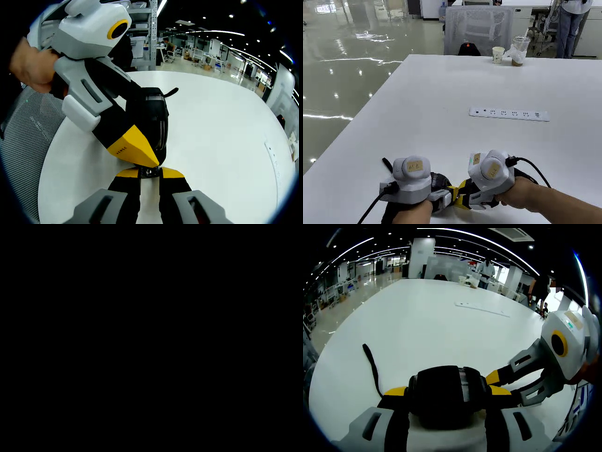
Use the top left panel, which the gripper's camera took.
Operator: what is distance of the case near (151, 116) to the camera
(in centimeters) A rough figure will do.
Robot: The depth is 9 cm.
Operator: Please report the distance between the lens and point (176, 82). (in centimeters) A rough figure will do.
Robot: Point (176, 82) sits about 34 cm away.
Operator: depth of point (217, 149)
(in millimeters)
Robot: Close to 146 mm.
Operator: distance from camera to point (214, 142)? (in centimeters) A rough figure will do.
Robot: I'd estimate 16 cm.
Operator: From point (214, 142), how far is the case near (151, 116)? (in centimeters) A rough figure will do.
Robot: Approximately 14 cm.
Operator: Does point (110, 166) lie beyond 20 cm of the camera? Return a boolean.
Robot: False
